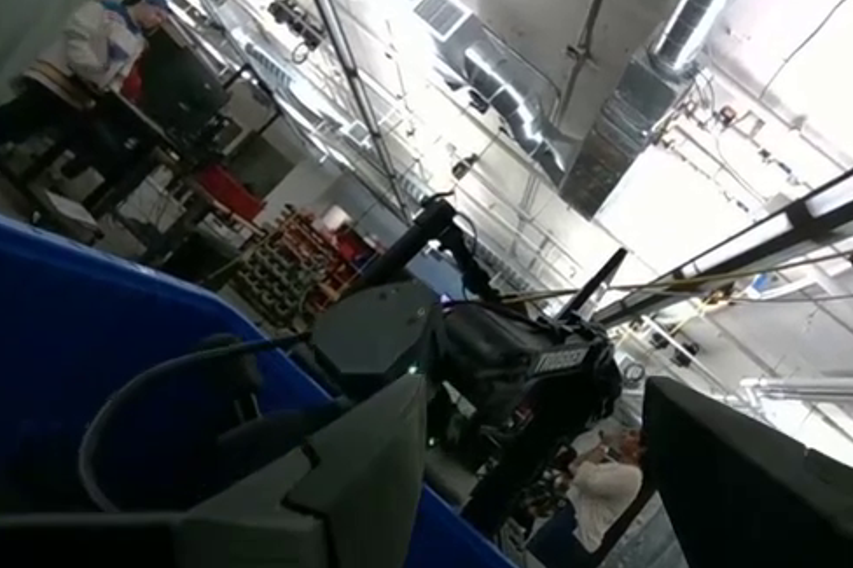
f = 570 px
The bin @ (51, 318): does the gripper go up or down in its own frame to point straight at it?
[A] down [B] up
A
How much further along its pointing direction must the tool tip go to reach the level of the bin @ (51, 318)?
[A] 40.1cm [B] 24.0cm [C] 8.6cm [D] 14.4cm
B
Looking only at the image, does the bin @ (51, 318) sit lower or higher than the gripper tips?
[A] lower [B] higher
B
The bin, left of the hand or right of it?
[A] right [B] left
B
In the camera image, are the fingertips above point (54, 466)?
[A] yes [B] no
A
